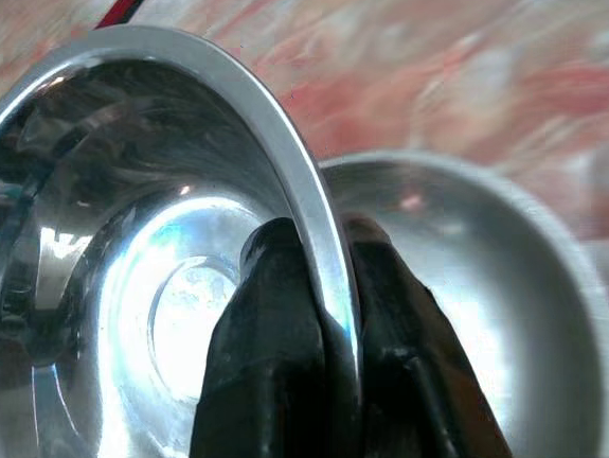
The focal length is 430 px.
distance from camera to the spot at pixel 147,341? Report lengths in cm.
14.1
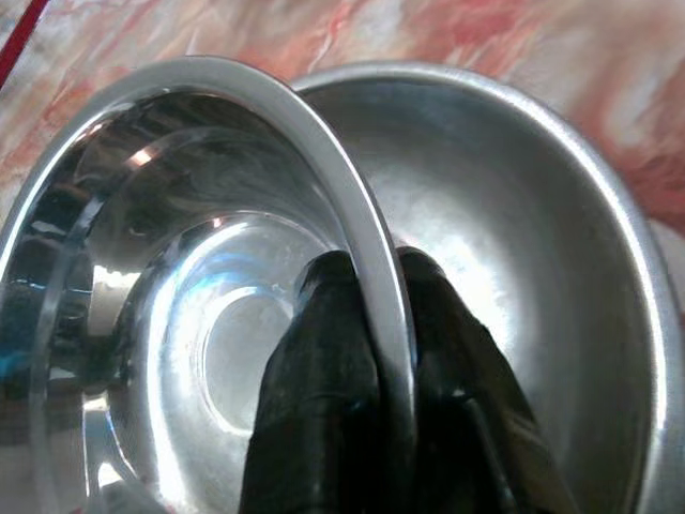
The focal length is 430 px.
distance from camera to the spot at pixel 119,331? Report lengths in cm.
14.2
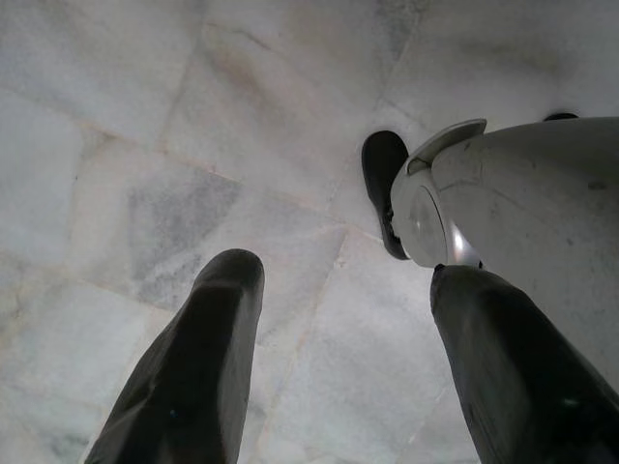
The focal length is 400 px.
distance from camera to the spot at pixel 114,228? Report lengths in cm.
63.1
